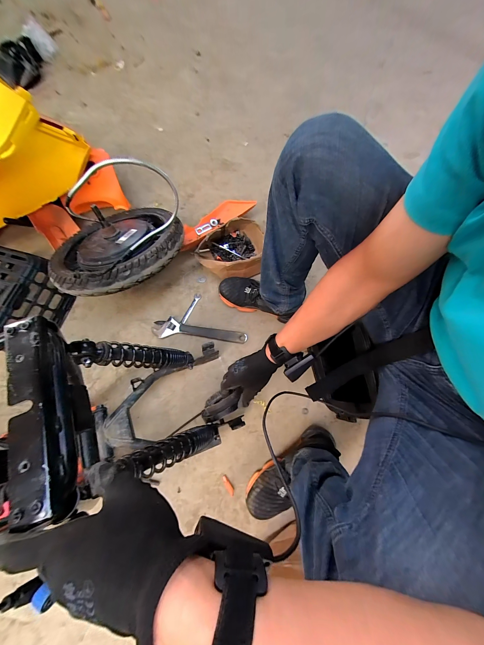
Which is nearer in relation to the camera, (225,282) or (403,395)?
(403,395)

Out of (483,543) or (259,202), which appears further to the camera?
(259,202)

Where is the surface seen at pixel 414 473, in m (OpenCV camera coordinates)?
(0.195, 0.171, 0.253)

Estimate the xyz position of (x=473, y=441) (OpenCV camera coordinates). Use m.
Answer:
(0.286, 0.147, 0.277)

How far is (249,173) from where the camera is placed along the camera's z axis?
907 mm

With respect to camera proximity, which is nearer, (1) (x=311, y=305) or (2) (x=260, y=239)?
(1) (x=311, y=305)

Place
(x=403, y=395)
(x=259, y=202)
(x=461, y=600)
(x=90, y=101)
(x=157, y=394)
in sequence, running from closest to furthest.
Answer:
1. (x=461, y=600)
2. (x=403, y=395)
3. (x=157, y=394)
4. (x=259, y=202)
5. (x=90, y=101)

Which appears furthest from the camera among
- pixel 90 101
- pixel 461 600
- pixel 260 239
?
pixel 90 101

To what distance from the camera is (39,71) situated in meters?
1.095

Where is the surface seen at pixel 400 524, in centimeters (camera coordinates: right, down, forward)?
(14.9, 19.0, 21.1)

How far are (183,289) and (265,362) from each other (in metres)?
0.433

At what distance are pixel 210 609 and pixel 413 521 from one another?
0.197m

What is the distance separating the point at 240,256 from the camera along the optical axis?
0.776m

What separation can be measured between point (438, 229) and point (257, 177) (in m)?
0.856

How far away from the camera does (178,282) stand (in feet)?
2.478

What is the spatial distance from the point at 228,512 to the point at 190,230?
85.0 centimetres

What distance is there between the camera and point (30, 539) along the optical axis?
0.557 ft

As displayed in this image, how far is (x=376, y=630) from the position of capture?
0.429ft

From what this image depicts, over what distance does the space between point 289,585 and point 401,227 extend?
327 millimetres

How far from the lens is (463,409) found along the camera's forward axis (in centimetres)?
30.5

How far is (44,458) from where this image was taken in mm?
207

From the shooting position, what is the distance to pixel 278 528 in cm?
56.2

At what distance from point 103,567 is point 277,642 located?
116mm
